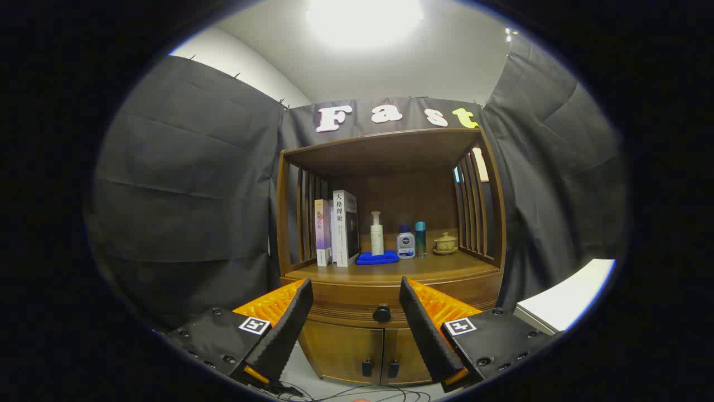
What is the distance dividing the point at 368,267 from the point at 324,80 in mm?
2412

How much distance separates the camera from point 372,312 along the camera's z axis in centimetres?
35.6

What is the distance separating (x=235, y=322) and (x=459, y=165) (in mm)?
726

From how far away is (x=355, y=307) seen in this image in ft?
1.203

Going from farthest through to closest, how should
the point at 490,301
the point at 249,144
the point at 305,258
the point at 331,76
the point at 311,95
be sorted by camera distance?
the point at 311,95, the point at 331,76, the point at 249,144, the point at 305,258, the point at 490,301

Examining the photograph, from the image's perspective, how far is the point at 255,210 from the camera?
35.26 inches

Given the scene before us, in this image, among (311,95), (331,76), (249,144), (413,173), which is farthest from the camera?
(311,95)

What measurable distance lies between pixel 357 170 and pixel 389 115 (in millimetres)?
943

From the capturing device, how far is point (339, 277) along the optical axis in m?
0.425

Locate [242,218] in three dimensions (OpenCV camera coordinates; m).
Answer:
(-0.635, 0.062, 0.837)

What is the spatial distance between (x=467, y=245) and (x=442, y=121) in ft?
3.919

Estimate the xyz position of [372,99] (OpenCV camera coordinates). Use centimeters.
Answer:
(10.1, -112.2, 135.7)

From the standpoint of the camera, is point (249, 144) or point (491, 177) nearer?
point (491, 177)

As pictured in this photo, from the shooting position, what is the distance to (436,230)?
2.233 feet

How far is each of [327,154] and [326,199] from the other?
10.56 inches

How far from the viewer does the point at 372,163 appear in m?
0.612

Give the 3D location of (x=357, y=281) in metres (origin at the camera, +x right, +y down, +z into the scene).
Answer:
(-0.009, 0.191, 0.387)

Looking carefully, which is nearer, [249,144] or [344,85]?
[249,144]

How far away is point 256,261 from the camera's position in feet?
2.674

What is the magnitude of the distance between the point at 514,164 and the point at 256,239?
183.2 centimetres

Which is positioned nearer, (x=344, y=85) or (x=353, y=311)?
(x=353, y=311)

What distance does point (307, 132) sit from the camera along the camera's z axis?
124.8 centimetres

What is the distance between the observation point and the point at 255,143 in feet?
3.303
